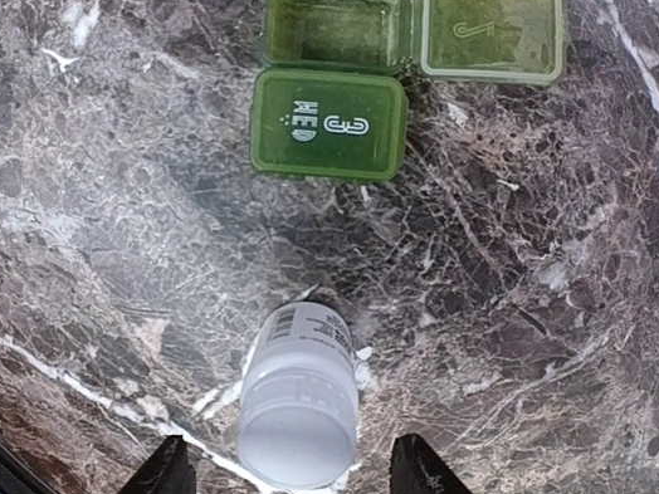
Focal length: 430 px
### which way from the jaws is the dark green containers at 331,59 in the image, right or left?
Right.

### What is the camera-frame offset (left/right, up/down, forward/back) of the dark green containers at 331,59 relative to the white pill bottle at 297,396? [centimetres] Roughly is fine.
Right: 1 cm, then up: 9 cm, then forward: 3 cm.

